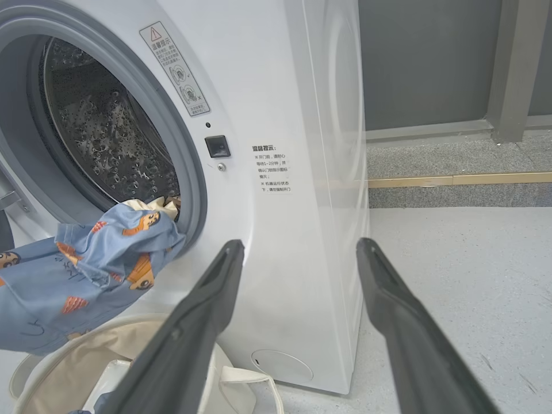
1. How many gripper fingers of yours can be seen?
Two
2. Do you think the spot at (508, 177) or point (143, 250) is closer to the camera?
Point (143, 250) is nearer the lens.
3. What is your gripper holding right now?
Nothing
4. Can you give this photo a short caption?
A blue patterned cloth hangs out of a white front-loading washing machine above a fabric basket.
